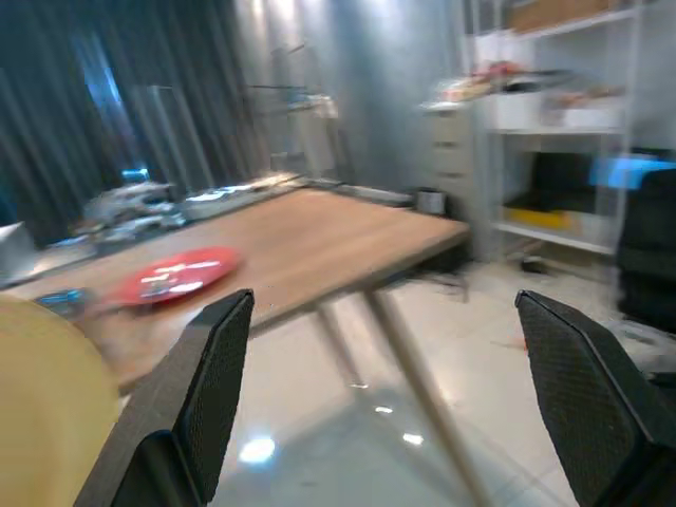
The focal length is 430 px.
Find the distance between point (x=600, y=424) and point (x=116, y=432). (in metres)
approx 0.082 meters

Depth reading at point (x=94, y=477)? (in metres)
I'd say 0.062 meters.

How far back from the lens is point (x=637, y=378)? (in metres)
0.073 meters or so.

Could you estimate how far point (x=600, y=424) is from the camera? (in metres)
Around 0.073 meters.

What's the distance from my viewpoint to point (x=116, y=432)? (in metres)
I'd estimate 0.069 meters.

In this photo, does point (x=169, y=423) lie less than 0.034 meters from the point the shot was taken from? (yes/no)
No.

